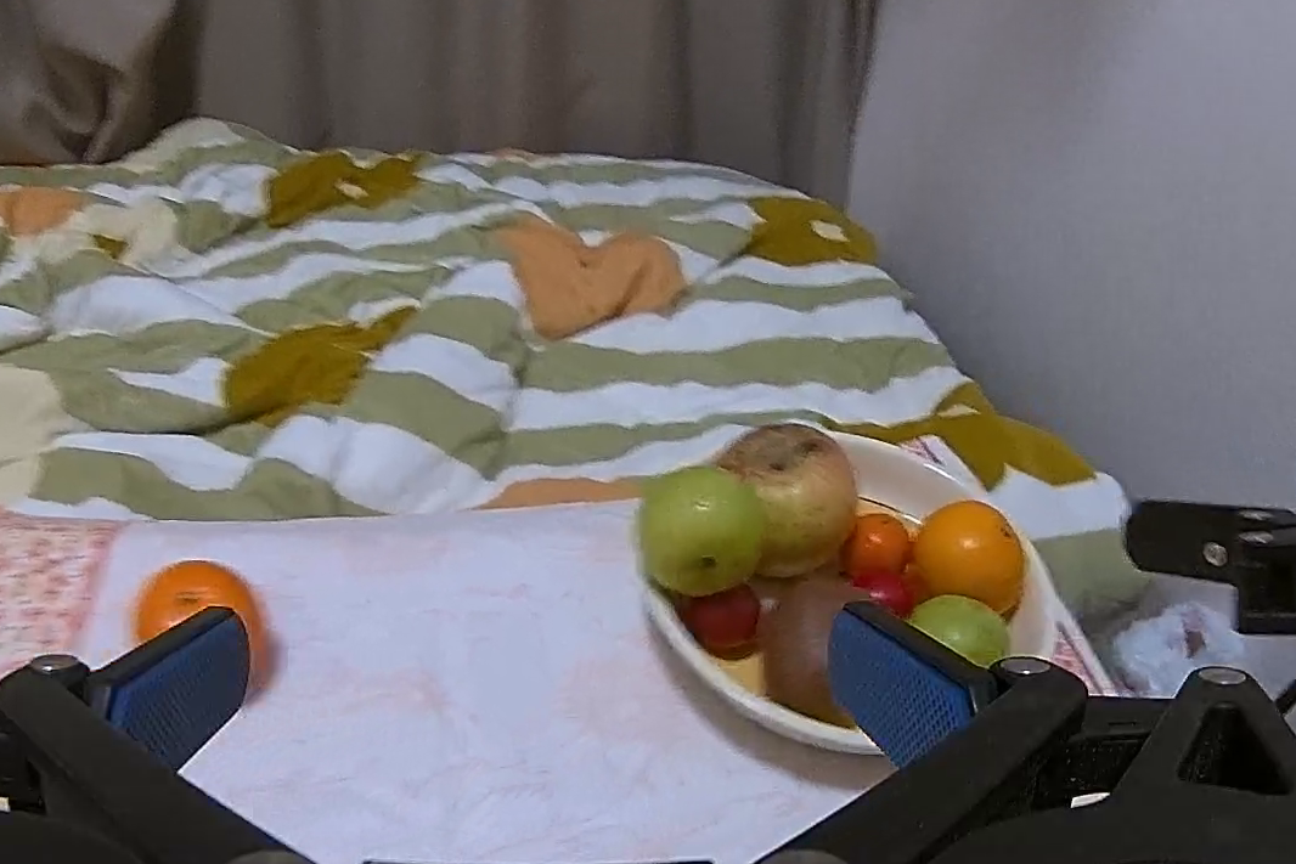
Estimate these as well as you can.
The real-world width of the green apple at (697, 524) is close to 2 in.
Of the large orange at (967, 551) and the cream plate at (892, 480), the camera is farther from the cream plate.
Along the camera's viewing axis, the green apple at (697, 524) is 14 in out.
